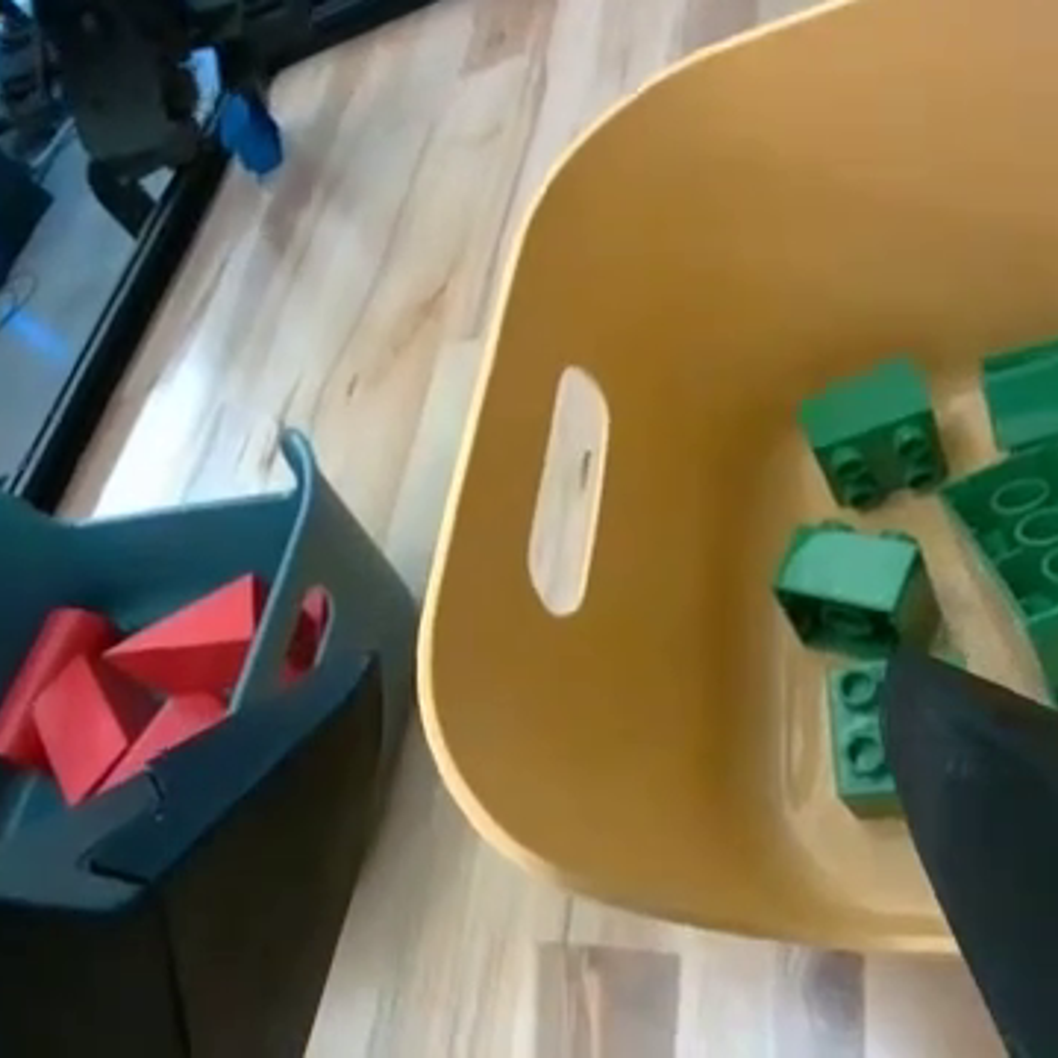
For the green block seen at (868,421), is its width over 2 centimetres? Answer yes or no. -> yes
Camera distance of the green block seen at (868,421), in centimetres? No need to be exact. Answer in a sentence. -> The camera is separated from the green block seen at (868,421) by 25 centimetres.
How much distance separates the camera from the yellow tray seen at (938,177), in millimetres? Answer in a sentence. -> In this image, the depth of the yellow tray seen at (938,177) is roughly 228 millimetres.
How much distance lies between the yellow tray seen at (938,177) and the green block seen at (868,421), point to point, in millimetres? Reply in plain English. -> Straight-line distance, the yellow tray seen at (938,177) to the green block seen at (868,421): 61 millimetres.
